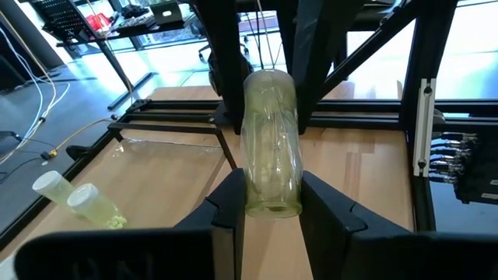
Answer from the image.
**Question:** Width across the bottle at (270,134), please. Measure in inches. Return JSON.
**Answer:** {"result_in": 1.0}

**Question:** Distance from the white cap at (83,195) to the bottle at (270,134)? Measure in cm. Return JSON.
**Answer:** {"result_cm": 21.9}

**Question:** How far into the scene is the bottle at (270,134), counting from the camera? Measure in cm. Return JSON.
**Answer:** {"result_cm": 10.5}

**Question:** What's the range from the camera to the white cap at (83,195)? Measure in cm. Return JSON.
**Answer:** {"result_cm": 23.7}

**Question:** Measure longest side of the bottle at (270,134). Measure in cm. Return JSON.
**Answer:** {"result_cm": 6.7}

